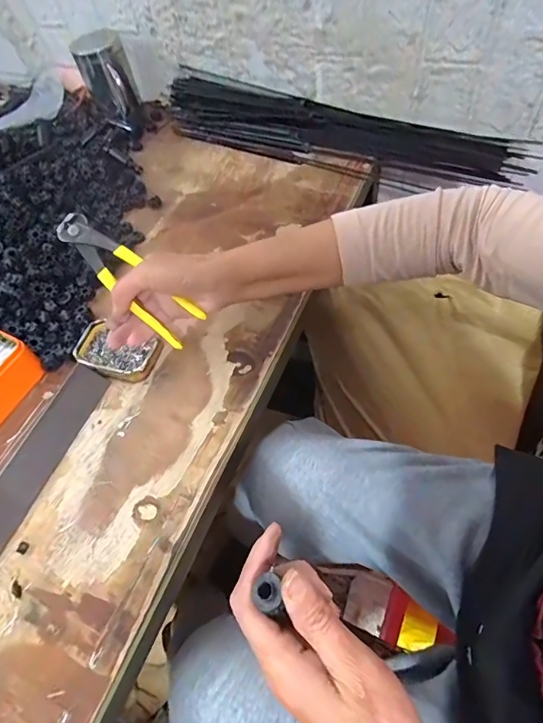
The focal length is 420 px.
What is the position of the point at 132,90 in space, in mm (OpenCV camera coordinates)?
(-232, -454, 705)

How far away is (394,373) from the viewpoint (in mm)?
814

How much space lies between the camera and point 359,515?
0.415 metres

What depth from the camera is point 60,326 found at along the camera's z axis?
0.484m

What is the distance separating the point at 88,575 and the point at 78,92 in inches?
31.27

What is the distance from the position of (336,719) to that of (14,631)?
0.271 meters

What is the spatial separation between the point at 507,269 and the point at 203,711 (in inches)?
16.99

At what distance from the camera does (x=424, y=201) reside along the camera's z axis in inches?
14.19

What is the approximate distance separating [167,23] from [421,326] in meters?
0.640

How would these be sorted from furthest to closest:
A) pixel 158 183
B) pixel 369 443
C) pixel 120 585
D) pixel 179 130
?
pixel 179 130, pixel 158 183, pixel 369 443, pixel 120 585

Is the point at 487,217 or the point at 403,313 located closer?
the point at 487,217

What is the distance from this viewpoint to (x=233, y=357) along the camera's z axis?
45.2 centimetres

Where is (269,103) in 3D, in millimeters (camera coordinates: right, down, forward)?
(-3, -395, 642)

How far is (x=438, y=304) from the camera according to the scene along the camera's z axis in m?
0.767

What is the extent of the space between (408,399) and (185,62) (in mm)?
695

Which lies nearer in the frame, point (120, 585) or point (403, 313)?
point (120, 585)

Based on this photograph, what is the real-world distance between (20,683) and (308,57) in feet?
2.501

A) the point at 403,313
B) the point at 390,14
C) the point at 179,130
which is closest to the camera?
the point at 390,14

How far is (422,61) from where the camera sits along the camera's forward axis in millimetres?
539

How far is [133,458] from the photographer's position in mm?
406

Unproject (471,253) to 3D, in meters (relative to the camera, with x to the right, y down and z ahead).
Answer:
(0.170, -0.092, 0.357)

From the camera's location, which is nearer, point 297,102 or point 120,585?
point 120,585

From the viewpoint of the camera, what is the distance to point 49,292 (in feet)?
1.626
